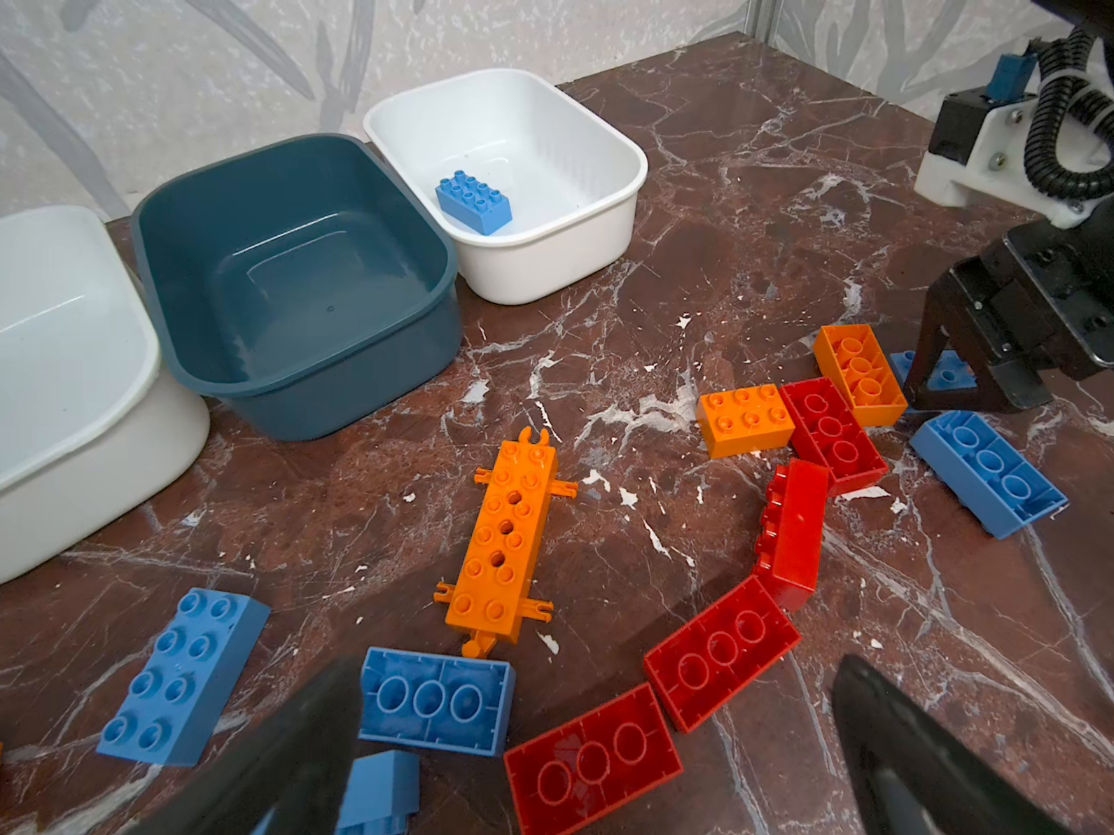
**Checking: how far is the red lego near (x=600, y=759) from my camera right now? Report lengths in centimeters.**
18.6cm

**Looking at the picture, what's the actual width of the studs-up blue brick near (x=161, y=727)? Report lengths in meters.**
0.038m

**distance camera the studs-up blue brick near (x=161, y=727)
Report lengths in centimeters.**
19.7cm

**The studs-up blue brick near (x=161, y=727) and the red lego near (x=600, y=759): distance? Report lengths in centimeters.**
18.4cm

